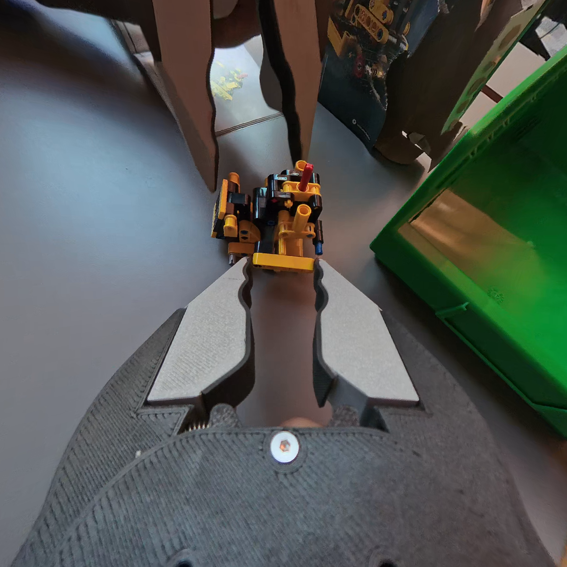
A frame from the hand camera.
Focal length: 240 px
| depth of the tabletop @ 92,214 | 16.9 cm. |
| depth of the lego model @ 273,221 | 15.0 cm. |
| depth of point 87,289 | 15.3 cm. |
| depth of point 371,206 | 21.3 cm. |
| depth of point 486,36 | 15.2 cm. |
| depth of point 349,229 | 20.1 cm. |
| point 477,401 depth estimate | 16.8 cm. |
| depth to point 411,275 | 15.3 cm. |
